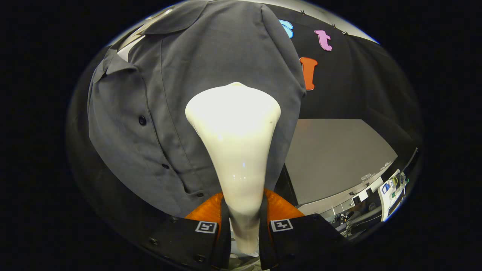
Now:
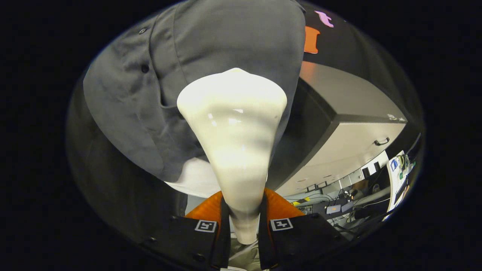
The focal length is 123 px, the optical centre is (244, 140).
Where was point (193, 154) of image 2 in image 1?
hidden
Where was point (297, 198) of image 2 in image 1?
hidden
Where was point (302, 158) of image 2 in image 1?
hidden
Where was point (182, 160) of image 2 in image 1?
hidden
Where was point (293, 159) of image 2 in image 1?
hidden
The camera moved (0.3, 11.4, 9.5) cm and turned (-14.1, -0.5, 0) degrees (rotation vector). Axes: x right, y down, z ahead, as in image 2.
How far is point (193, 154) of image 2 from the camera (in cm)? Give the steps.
In image 1: hidden, so can't triangulate
Depth ≈ 22.9 cm
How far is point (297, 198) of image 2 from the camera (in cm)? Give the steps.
In image 1: hidden, so can't triangulate
Depth ≈ 89.3 cm
